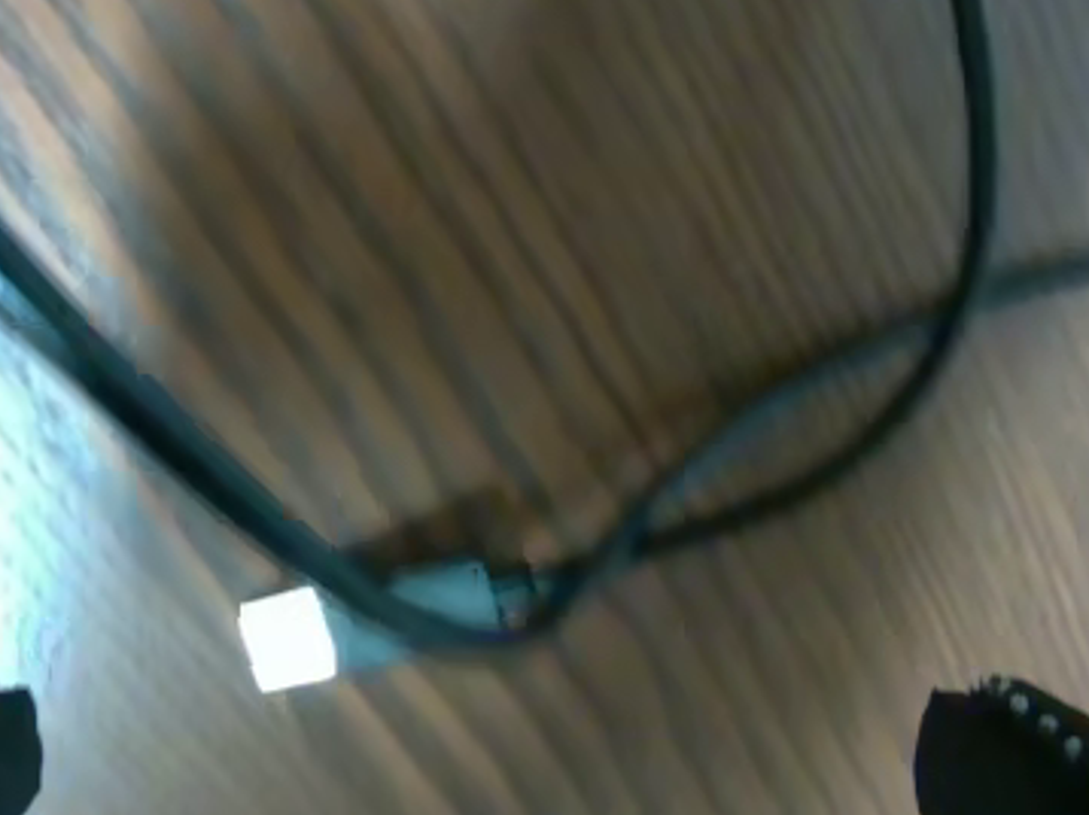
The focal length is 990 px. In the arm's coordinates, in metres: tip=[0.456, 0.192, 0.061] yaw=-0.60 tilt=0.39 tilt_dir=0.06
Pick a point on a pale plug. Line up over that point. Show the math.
Pale plug: pixel (290, 637)
Where the gripper would land: (348, 509)
Gap right in the image ≈ -0.010 m
Gap up in the image ≈ -0.020 m
Image right, in the arm's axes = (cos(yaw), sin(yaw)) = (cos(-0.60), sin(-0.60)) = (0.825, -0.565)
Image up, in the arm's axes = (-sin(yaw), cos(yaw)) = (0.565, 0.825)
Move = gap right · image right + gap up · image up = -0.010 · (0.825, -0.565) + (-0.020) · (0.565, 0.825) = (-0.020, -0.011) m
New position = tip + move = (0.456, 0.192) + (-0.020, -0.011) = (0.436, 0.181) m
Length of the move = √((-0.020)² + (-0.011)²) = 0.023 m
Lined up to begin with (within 0.02 m)? 0.023 ≥ 0.02, so no
